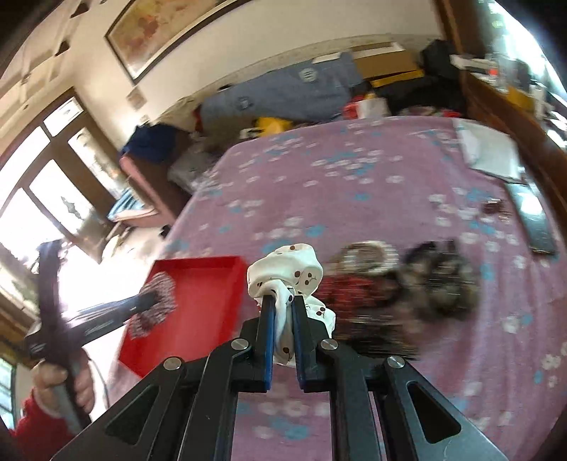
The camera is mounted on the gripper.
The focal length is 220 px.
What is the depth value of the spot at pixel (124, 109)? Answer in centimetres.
198.6 centimetres
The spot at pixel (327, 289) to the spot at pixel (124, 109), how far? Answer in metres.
3.404 metres
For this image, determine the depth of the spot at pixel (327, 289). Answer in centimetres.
24.1 centimetres
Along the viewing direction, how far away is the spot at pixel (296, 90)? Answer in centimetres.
125.5 centimetres
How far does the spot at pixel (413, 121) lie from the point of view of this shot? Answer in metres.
0.429 metres
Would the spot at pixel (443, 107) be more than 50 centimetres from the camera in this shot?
yes
